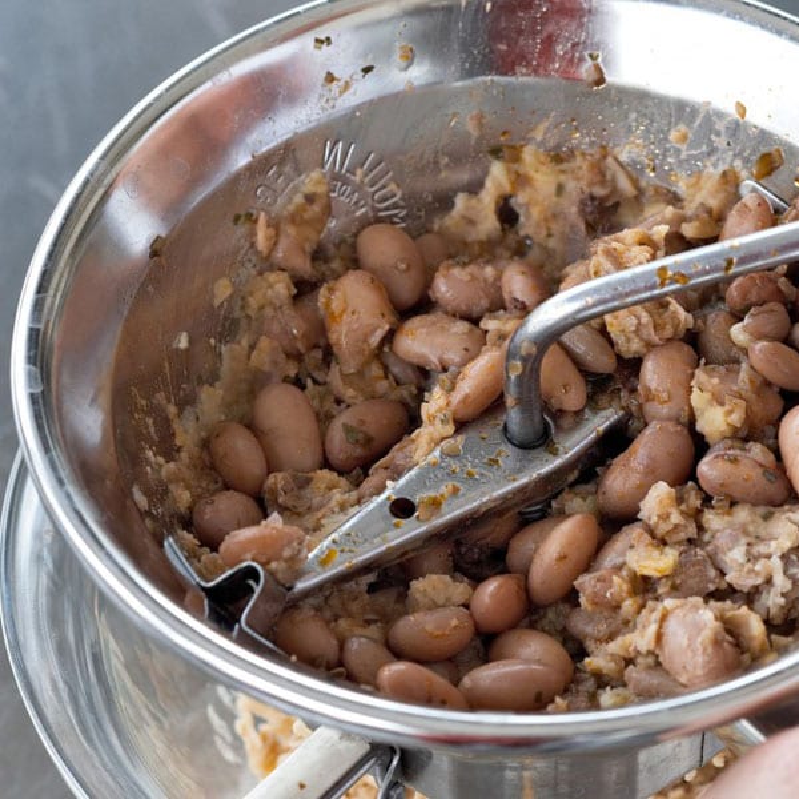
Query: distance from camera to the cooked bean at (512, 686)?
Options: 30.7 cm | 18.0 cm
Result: 30.7 cm
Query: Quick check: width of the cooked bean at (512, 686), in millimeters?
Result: 8 mm.
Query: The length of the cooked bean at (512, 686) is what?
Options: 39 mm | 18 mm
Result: 18 mm
